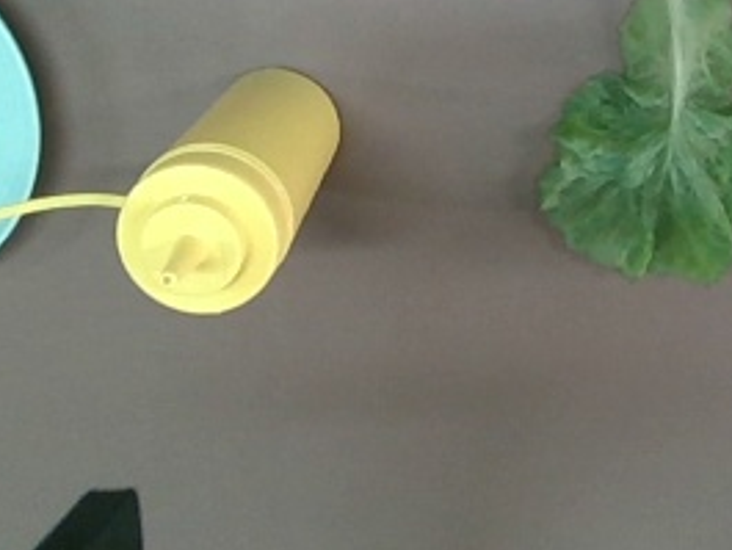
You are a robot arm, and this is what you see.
Is the camera more than 840 mm away from the point at (559, 230)? (yes/no)
Answer: No.
Is the point at (216, 286) more in the foreground than the point at (125, 53)? (yes/no)
Answer: Yes.
what's the real distance the point at (23, 42) to the point at (125, 53)
(Unit: millimeters) Digits only.
Answer: 53
Give me the range from the camera to the point at (498, 59). (Unit: millimeters) Digits only.
Answer: 539
